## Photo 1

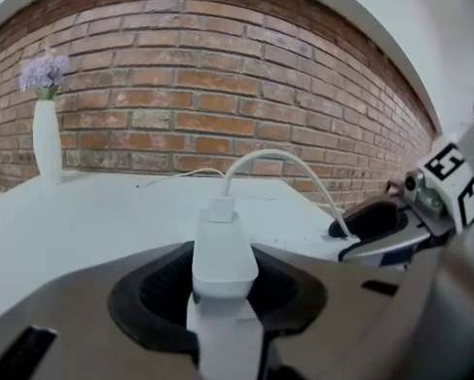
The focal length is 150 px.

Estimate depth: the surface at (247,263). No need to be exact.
0.08 metres
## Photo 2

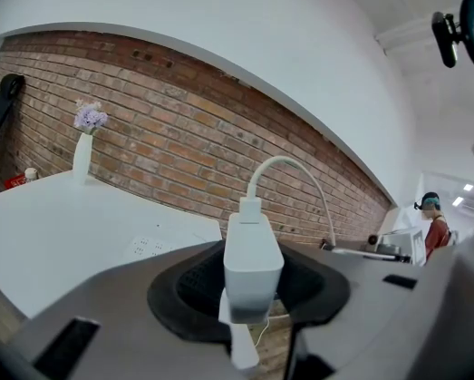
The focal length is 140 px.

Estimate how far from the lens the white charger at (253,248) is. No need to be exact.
0.08 metres
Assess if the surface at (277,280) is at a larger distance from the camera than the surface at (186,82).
nope
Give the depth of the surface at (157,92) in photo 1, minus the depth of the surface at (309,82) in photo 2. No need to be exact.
-0.18 metres
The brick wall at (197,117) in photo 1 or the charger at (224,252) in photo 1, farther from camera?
the brick wall
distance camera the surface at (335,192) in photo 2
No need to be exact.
0.93 metres
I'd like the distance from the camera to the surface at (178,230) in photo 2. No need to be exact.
0.51 metres
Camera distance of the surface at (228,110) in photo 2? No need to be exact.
0.59 metres
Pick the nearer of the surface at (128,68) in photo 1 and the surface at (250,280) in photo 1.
the surface at (250,280) in photo 1
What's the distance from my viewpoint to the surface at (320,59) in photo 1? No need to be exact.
0.37 metres
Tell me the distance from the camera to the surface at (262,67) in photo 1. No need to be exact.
0.35 metres
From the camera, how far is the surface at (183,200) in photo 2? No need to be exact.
0.66 metres
